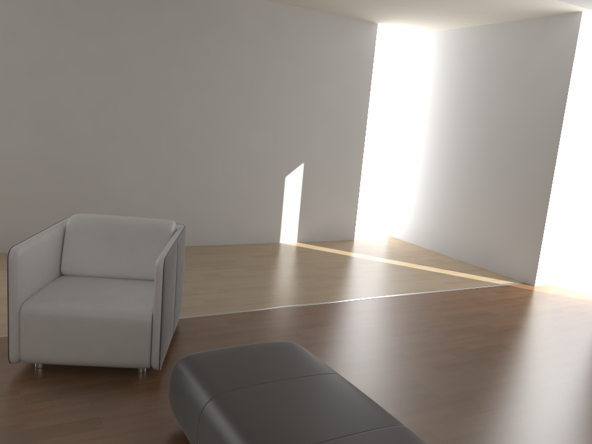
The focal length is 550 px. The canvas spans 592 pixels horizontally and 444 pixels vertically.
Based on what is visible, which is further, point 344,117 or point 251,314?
point 344,117

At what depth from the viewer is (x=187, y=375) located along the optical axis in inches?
89.8

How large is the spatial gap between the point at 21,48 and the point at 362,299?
141 inches

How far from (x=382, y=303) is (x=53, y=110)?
11.0 ft

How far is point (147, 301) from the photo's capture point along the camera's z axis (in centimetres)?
291

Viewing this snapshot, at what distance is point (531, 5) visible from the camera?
16.1 ft

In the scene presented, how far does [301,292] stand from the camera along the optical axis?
4.54m

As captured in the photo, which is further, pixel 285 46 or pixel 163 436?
pixel 285 46

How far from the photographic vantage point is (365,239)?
6.94 metres

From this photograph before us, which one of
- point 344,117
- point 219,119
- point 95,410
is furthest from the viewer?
point 344,117

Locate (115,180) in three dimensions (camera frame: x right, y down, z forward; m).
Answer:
(-1.74, -0.40, 5.27)

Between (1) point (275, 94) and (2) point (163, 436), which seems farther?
(1) point (275, 94)

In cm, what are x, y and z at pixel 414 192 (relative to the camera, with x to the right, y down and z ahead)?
(149, -37, 691)

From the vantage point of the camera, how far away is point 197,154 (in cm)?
562

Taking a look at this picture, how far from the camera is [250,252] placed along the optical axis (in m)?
5.74

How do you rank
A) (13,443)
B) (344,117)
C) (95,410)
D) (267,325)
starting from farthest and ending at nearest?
(344,117) → (267,325) → (95,410) → (13,443)

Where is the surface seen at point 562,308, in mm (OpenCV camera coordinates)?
(2326, 750, 4765)

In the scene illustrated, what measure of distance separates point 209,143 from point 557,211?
3530mm

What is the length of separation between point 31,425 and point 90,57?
3588mm

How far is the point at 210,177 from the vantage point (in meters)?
5.75

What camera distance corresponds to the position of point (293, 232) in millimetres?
6382

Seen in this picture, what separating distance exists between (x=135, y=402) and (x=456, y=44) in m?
5.33

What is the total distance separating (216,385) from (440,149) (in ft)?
16.5
